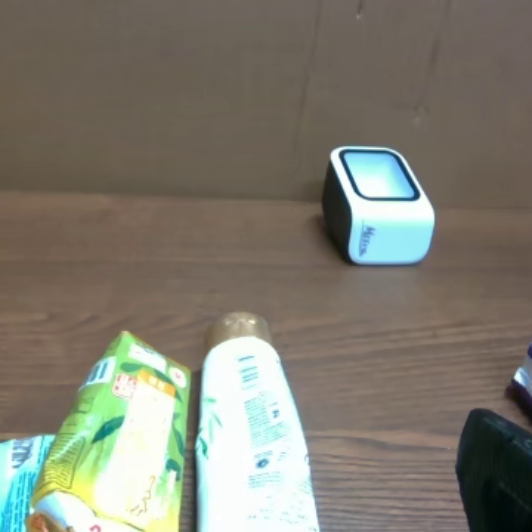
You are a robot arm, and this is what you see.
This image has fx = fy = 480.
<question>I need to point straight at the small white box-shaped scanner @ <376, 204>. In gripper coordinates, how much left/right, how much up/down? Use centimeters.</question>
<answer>It's 17.8 cm right and 8.3 cm down.</answer>
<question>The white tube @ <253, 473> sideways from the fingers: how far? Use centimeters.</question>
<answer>Around 2.8 cm right.</answer>
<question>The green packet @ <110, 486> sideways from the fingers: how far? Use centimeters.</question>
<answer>Around 4.0 cm left.</answer>
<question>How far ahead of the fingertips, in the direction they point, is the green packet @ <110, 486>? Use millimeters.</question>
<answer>Roughly 84 mm.</answer>
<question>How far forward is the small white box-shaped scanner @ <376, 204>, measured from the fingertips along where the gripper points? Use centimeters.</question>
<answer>About 38.8 cm.</answer>
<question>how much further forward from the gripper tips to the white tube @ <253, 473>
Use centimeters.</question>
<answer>Roughly 9.7 cm ahead of the tips.</answer>
